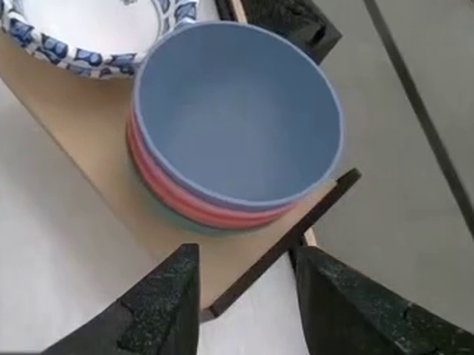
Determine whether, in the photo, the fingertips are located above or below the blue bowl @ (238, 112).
Below.
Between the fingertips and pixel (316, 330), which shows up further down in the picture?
Pixel (316, 330).
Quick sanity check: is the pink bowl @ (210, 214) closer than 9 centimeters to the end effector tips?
No.
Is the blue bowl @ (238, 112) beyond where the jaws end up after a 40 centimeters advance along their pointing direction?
No.
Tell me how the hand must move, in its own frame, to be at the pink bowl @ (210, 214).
Left: 1.1 centimeters, down: 6.7 centimeters, forward: 17.9 centimeters.
